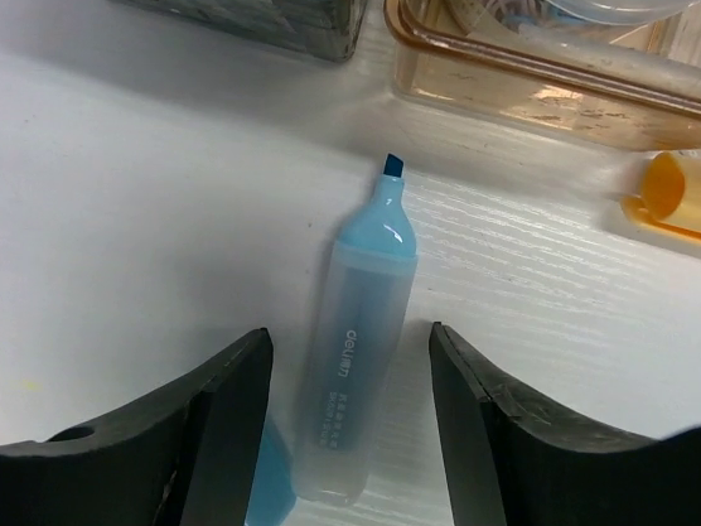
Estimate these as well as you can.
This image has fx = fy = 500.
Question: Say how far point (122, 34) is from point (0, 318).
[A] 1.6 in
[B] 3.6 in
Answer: B

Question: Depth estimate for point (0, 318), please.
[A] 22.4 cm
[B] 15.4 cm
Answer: B

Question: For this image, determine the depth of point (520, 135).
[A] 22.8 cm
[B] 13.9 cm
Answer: B

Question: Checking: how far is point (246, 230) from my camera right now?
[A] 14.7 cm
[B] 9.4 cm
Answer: A

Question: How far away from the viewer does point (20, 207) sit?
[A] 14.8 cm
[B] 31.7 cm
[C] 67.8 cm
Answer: A

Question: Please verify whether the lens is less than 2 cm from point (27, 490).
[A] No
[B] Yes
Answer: A

